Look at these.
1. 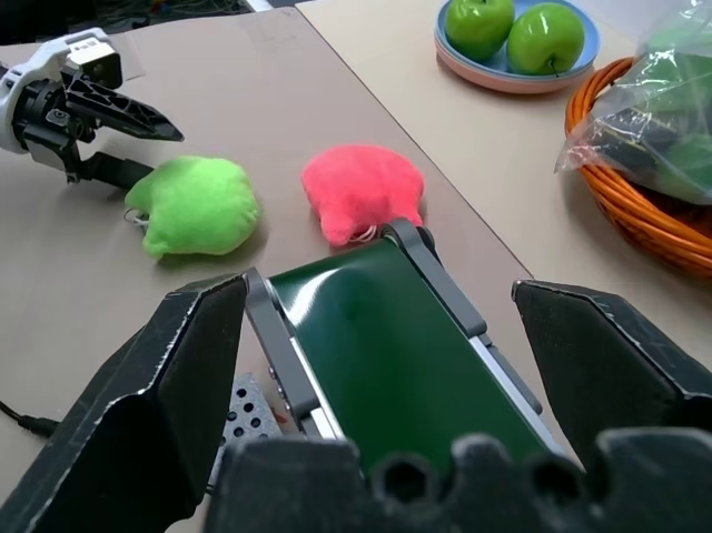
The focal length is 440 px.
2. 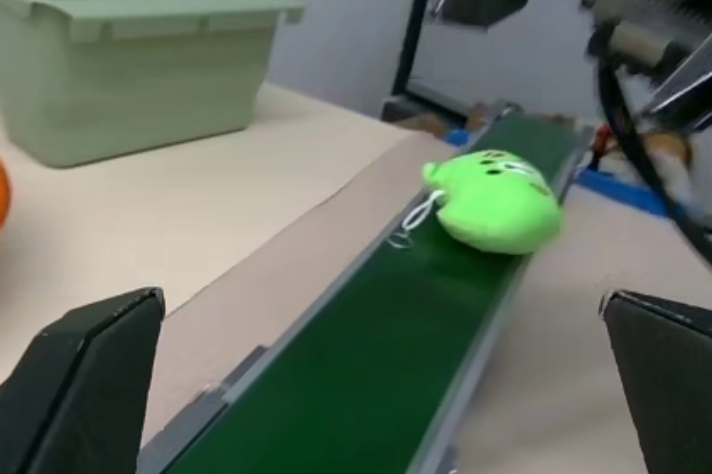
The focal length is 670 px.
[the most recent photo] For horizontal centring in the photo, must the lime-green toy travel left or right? left
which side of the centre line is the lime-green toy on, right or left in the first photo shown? left
